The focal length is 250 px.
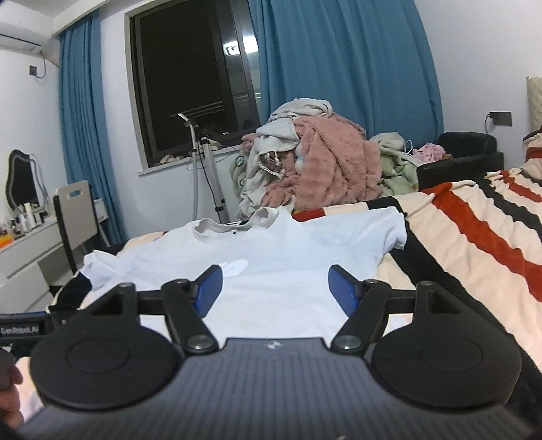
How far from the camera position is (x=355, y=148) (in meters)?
1.20

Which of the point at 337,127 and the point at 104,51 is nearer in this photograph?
the point at 337,127

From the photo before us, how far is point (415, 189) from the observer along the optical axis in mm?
1149

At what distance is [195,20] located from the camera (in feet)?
5.08

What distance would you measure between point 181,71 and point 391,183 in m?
1.72

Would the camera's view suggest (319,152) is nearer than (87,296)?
No

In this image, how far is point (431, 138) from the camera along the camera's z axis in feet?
5.64

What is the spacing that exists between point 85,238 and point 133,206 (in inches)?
25.26

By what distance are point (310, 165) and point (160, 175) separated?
1197 millimetres

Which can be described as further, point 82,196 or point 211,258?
point 82,196

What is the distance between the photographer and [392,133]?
1.55 m

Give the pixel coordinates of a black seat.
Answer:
(461, 156)

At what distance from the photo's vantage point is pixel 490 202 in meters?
0.52

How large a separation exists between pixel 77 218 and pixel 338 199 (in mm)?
1437

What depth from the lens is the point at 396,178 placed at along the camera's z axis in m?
1.25

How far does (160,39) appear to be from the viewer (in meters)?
1.57

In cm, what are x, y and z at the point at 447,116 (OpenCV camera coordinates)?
(138.0, -75.7, 159.0)

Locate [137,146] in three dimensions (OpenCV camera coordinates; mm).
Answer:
(-1074, -494, 1704)
